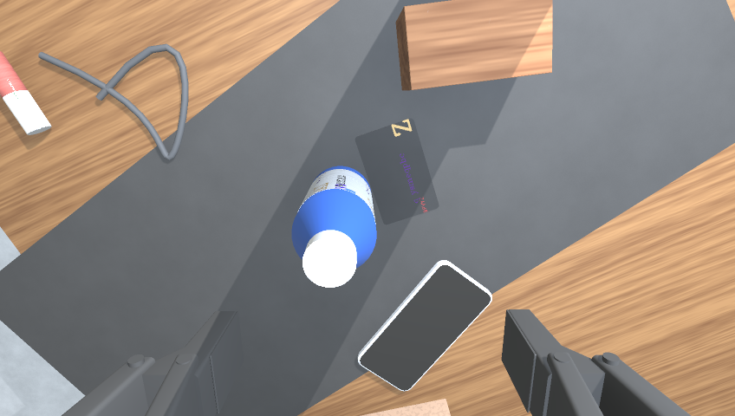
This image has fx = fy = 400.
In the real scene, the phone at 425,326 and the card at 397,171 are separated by 157 mm, point to point.
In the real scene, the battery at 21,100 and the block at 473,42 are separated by 356 mm, point to point.
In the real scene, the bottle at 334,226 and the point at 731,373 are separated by 486 mm, point to point.
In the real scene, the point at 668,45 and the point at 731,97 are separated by 77 mm, point to point.
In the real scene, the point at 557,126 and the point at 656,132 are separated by 90 mm, point to point.
